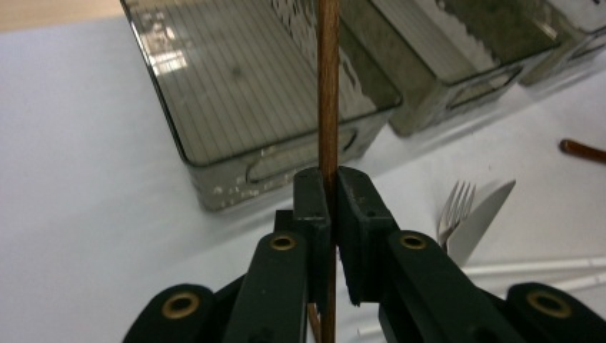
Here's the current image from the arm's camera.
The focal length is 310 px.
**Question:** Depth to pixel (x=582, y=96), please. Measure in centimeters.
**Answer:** It's roughly 37.1 cm from the lens.

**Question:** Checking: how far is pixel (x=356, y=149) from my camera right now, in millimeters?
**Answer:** Roughly 256 mm from the viewpoint.

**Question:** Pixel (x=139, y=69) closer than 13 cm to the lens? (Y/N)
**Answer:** N

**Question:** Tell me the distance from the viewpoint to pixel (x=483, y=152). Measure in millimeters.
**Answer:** It's 308 mm away.

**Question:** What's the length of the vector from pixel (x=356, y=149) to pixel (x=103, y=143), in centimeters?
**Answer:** Just about 20.6 cm.

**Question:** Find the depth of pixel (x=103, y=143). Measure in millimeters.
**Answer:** Depth: 249 mm.

